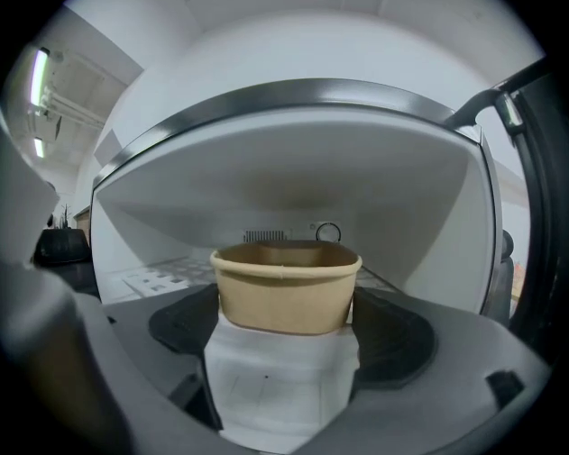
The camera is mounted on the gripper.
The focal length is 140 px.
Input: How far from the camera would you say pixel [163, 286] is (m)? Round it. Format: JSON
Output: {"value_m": 0.13}
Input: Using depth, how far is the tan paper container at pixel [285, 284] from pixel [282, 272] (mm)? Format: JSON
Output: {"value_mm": 6}
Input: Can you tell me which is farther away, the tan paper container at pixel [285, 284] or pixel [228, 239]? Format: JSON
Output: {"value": "pixel [228, 239]"}
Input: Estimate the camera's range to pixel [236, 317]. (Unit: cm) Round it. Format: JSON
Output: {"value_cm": 7}
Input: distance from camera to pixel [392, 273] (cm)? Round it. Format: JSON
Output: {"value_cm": 12}
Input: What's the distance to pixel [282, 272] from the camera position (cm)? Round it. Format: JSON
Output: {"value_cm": 6}
